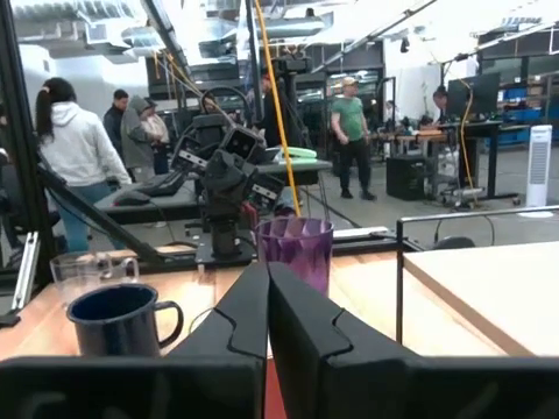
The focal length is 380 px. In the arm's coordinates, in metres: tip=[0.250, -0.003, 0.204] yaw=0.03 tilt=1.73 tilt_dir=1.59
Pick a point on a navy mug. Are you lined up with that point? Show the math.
Navy mug: pixel (110, 307)
Spot straight below the gripper: below the picture
Offset right in the picture ≈ -0.181 m
Offset up in the picture ≈ 0.340 m
Picture right, in the arm's axes = (cos(yaw), sin(yaw)) = (cos(0.03), sin(0.03)) = (1.000, 0.030)
Picture up, in the arm's axes = (-sin(yaw), cos(yaw)) = (-0.030, 1.000)
Move = offset right × picture right + offset up × picture up = -0.181 × (1.000, 0.030) + 0.340 × (-0.030, 1.000) = (-0.191, 0.335) m
Target = tip + move = (0.250, -0.003) + (-0.191, 0.335) = (0.059, 0.332) m
Length of the move = √((-0.191)² + 0.335²) = 0.386 m
Lined up (within 0.02 m)? 0.386 ≥ 0.02, so no
